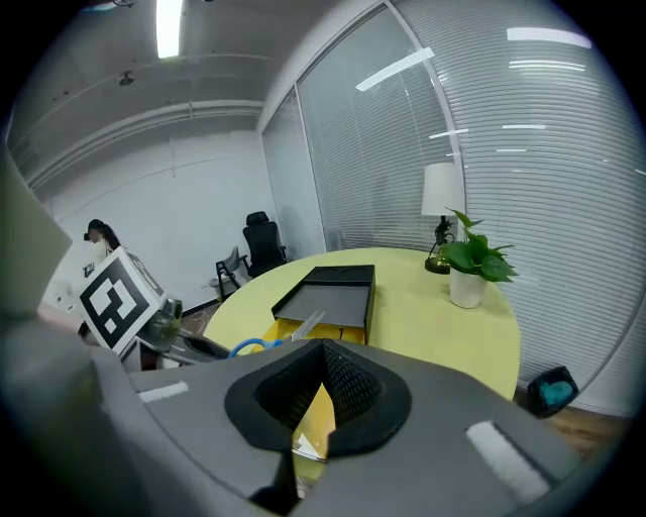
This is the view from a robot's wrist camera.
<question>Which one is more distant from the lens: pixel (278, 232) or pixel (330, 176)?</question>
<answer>Pixel (278, 232).</answer>
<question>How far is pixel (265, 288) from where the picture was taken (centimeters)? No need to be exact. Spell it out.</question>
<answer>Sixty-two centimetres.</answer>
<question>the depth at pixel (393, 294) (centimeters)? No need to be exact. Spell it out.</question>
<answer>Forty-three centimetres.</answer>
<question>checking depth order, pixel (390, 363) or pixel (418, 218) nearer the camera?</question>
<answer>Pixel (390, 363).</answer>
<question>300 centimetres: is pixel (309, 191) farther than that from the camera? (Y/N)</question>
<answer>N.</answer>
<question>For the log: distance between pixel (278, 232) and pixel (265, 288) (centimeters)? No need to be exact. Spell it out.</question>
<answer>One hundred eighty-nine centimetres.</answer>
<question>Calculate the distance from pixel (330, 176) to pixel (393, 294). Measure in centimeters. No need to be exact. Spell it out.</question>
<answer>One hundred nine centimetres.</answer>
